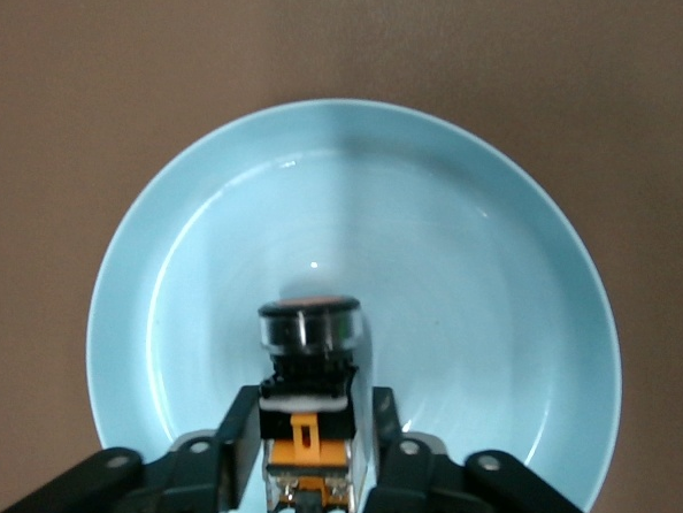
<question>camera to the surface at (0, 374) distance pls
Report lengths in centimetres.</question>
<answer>The surface at (0, 374) sits about 20.4 cm away.</answer>
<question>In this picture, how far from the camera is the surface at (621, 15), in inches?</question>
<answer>Depth: 5.9 in.</answer>
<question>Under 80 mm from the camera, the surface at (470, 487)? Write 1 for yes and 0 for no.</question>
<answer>0</answer>
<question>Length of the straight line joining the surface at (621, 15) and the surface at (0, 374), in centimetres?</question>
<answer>Around 29.2 cm, point to point.</answer>
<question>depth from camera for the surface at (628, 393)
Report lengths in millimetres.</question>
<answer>It's about 154 mm away.</answer>
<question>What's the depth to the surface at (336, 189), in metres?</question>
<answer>Maybe 0.162 m.</answer>
